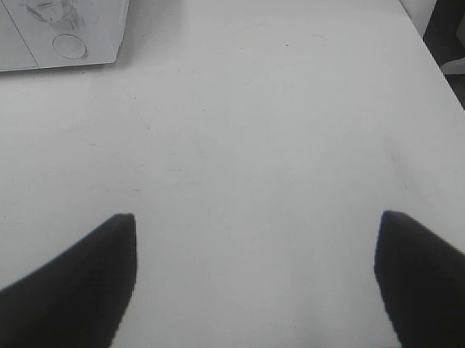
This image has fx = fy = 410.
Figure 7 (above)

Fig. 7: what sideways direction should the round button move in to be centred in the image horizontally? right
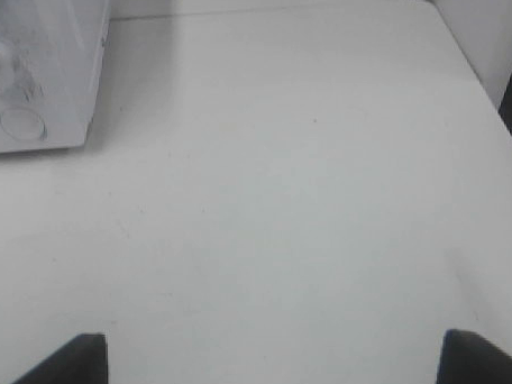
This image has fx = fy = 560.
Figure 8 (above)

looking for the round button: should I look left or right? left
